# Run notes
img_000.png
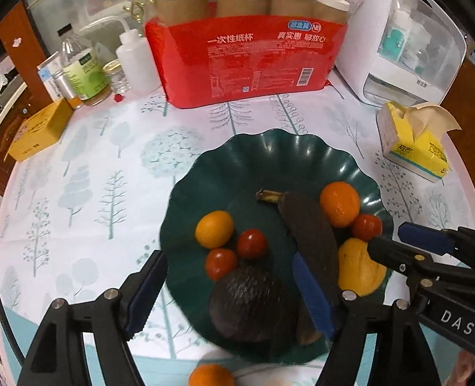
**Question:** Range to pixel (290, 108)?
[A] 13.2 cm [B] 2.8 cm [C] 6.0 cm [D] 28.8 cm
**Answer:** [D] 28.8 cm

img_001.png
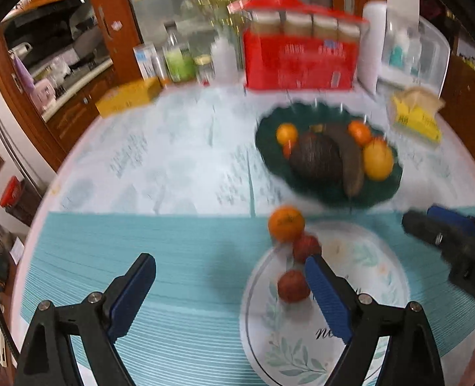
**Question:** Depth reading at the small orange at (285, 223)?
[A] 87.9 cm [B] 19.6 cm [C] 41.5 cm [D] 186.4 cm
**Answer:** [B] 19.6 cm

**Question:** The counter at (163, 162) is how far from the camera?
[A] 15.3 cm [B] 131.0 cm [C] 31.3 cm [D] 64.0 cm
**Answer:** [C] 31.3 cm

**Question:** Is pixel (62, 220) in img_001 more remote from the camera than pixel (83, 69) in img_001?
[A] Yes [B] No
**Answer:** [B] No

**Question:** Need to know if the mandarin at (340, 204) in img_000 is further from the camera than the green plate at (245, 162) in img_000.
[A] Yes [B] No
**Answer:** [B] No

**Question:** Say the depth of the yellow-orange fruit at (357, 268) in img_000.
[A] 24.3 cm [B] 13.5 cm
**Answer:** [B] 13.5 cm

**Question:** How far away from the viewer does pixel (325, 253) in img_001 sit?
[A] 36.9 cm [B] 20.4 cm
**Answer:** [B] 20.4 cm

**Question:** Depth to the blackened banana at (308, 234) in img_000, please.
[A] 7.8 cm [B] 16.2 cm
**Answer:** [B] 16.2 cm

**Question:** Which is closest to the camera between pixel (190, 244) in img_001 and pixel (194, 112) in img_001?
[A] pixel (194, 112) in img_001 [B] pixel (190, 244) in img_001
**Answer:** [B] pixel (190, 244) in img_001

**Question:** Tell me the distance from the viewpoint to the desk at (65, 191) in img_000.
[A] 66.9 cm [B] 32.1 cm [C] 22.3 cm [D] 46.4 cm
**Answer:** [C] 22.3 cm

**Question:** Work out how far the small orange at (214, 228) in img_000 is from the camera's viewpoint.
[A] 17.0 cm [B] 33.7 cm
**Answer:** [A] 17.0 cm

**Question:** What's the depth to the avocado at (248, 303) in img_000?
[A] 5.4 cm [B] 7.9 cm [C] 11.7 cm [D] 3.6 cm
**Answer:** [C] 11.7 cm

